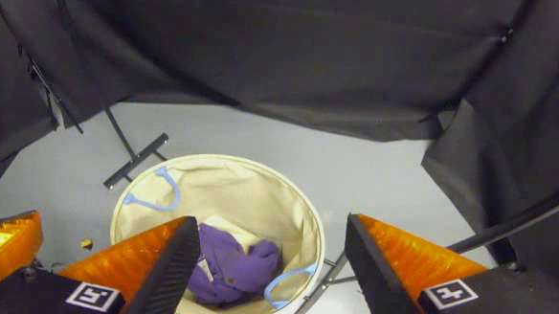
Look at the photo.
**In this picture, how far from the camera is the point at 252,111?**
47.8 inches

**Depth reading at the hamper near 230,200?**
29.7 inches

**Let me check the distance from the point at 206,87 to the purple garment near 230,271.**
29.9 inches

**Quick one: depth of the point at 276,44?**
33.0 inches

